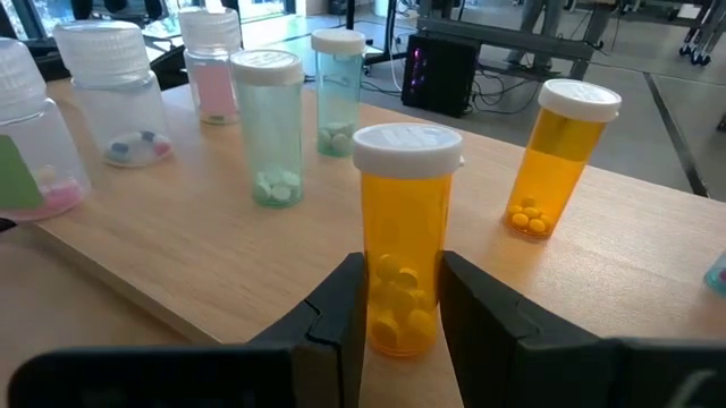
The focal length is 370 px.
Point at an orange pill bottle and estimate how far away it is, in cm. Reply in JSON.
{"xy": [403, 245], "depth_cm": 9.1}
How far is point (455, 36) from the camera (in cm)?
252.6
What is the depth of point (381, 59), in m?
3.36
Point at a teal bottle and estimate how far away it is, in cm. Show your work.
Location: (272, 129)
Opposite edges: (264, 50), (289, 206)
Size in the image = sqrt((289 - 264)^2 + (206 - 50)^2) = 158 px
Physical size ≈ 6.5 cm
Distance from the camera = focal length * physical size / size in the image = 370 * 6.5 / 158 = 15.2 cm
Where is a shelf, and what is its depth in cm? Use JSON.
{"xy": [170, 266], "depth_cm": 13.1}
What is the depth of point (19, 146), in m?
0.13
